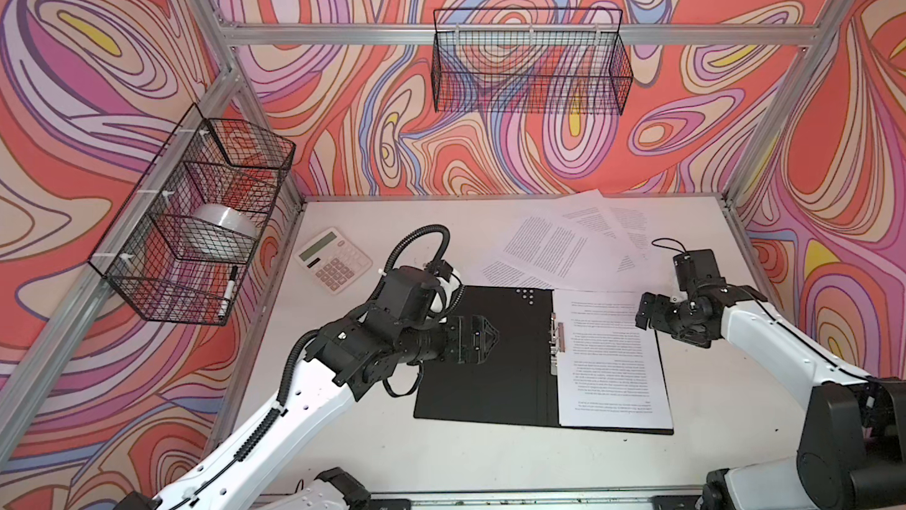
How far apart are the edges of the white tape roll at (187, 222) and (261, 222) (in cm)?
10.2
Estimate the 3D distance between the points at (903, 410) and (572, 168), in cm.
88.1
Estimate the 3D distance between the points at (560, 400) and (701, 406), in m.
0.273
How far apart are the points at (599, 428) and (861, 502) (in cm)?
45.0
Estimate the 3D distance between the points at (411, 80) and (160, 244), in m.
0.580
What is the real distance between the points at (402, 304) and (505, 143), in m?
0.711
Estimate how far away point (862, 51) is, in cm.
84.1
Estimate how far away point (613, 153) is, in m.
1.183
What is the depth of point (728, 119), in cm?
111.2
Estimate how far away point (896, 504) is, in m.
0.442
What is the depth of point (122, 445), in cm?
67.8
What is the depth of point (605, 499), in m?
0.784
